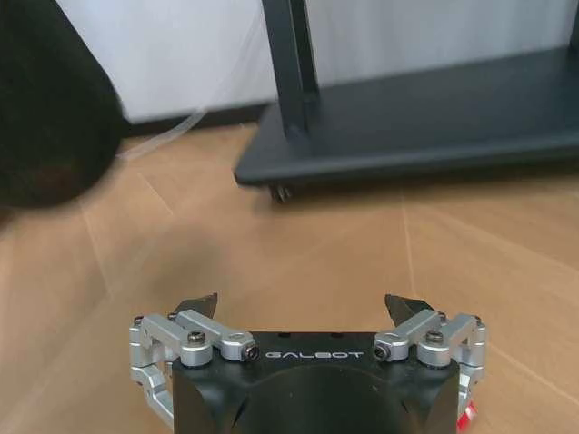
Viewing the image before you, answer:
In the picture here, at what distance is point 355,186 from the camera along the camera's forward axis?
1.803 ft

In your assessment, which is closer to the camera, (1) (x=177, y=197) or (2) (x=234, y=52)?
(1) (x=177, y=197)

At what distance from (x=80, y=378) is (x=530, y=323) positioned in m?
0.422

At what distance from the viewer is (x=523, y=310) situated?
317 mm

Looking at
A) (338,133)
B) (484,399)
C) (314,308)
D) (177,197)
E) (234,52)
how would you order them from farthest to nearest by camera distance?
1. (234,52)
2. (177,197)
3. (338,133)
4. (314,308)
5. (484,399)

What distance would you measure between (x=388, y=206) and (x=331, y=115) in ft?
0.641

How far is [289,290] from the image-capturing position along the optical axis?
394 millimetres

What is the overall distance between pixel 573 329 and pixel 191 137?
2.758ft

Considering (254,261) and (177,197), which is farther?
(177,197)

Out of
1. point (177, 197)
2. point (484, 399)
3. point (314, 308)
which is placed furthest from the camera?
point (177, 197)

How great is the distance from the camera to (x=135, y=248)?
0.526 m

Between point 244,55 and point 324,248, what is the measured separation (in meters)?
0.630

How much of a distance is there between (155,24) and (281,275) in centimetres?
77.6

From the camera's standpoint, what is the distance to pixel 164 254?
497 millimetres

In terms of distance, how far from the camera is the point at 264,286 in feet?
1.336

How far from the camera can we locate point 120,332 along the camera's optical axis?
386mm

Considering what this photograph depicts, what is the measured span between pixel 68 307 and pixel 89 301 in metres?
0.027

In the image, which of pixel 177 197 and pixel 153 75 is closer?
pixel 177 197

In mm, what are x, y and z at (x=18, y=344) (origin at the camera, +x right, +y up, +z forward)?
(-311, -147, 399)

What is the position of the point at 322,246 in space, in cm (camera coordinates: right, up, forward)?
(4.1, -3.7, 44.8)

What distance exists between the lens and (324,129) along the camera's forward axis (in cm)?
54.8

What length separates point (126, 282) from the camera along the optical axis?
0.459 metres

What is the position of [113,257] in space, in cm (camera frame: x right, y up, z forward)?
(-25.9, -5.9, 51.5)
